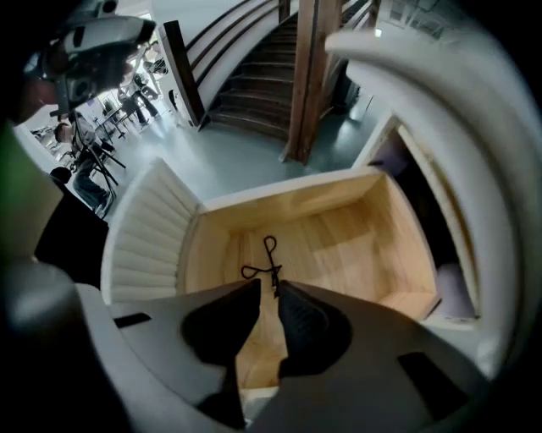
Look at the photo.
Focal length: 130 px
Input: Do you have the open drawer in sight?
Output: Yes
